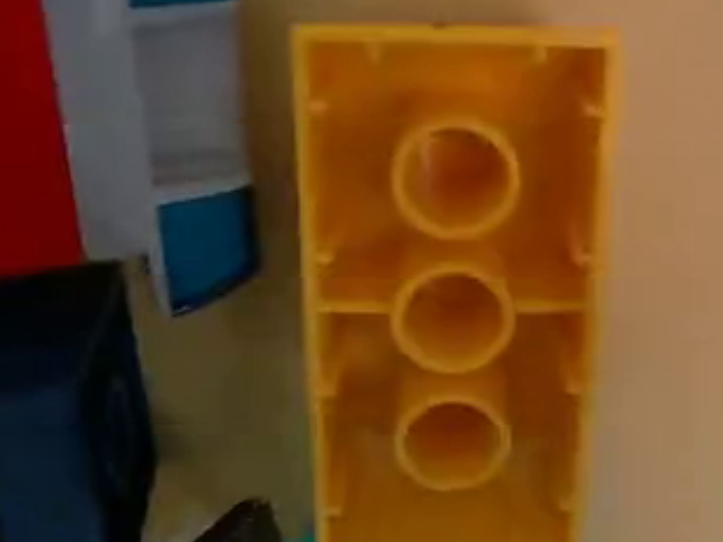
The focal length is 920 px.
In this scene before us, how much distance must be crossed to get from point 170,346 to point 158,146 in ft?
0.127

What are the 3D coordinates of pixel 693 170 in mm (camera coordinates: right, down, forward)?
(44, -13, 116)

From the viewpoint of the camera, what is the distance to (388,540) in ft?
0.377

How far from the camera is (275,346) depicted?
133mm

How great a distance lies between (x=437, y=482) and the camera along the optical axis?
11.0cm

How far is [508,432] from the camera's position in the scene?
0.354 feet

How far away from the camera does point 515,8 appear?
0.360ft

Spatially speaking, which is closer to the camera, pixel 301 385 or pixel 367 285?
pixel 367 285

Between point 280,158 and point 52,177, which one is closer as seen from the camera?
point 52,177

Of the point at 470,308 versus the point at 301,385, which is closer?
the point at 470,308

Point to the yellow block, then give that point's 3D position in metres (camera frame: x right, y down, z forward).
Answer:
(454, 296), at (0.011, 0.003, 0.107)

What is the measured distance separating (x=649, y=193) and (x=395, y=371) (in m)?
0.041

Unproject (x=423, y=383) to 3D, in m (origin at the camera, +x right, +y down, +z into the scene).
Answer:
(0.007, 0.013, 0.108)

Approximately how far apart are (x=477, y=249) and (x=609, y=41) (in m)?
0.027

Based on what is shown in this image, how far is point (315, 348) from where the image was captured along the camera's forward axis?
0.105m

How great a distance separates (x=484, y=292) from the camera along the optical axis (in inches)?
4.14

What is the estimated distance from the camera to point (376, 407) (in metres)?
0.113

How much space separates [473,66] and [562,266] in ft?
0.081
